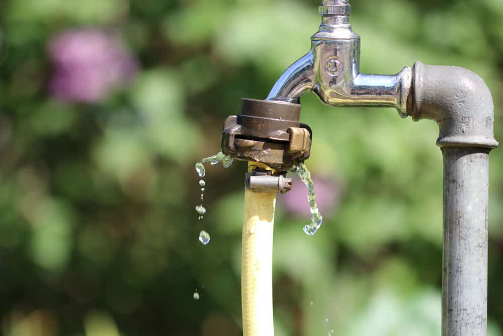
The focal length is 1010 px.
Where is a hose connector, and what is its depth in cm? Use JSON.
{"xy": [267, 134], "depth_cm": 52.0}
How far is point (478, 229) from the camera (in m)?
0.523
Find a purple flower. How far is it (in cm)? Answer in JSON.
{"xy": [88, 65], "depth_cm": 104.8}
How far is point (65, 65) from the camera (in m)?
1.046
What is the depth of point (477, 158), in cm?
52.3
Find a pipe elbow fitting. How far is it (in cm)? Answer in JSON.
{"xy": [454, 105], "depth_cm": 52.5}
